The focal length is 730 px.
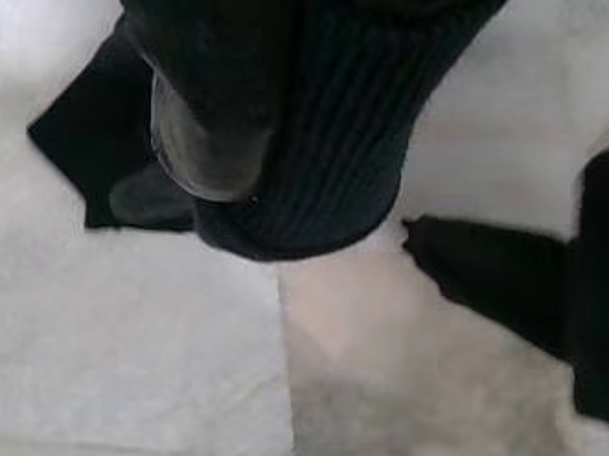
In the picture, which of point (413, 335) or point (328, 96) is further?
point (413, 335)

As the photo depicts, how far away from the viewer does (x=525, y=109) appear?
2.260 feet

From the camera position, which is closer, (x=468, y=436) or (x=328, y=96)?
(x=328, y=96)

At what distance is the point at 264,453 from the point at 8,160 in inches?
14.33

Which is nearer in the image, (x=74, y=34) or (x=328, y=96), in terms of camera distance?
(x=328, y=96)

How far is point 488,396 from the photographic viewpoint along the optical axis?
749 millimetres

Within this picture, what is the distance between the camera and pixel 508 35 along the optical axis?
0.669m

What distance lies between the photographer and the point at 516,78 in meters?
0.680

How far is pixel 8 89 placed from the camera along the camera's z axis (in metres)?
0.599

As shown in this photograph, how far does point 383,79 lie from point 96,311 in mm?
624

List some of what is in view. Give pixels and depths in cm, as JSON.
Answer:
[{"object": "dark knit garment", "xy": [372, 131], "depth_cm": 7.2}]

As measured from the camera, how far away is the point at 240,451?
70.9cm

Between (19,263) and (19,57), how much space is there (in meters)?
0.177

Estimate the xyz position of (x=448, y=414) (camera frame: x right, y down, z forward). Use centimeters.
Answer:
(14.2, 18.7, 74.4)

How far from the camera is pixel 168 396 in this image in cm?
68.2

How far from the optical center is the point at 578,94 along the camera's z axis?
2.293 feet

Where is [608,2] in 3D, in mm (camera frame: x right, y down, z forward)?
(274, -205, 685)

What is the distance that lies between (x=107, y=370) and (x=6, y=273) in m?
0.127
